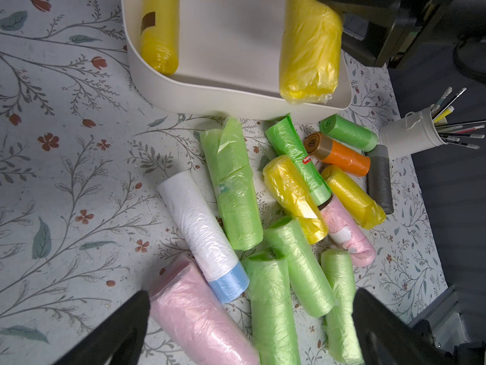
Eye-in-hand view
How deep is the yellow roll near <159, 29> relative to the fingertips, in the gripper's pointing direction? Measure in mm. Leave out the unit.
230
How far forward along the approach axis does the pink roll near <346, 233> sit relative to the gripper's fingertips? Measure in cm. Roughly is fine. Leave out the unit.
21
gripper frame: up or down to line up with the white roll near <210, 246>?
down
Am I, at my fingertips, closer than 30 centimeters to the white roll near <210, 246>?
Yes
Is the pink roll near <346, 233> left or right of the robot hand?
right
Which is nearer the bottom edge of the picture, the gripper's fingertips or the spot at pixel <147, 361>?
The spot at pixel <147, 361>
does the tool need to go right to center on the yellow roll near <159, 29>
No
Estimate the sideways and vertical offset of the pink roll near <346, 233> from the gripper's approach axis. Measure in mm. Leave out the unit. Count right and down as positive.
162, 137
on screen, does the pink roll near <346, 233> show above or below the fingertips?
Above
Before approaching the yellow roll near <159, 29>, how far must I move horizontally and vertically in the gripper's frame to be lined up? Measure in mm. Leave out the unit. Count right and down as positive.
-106, -130
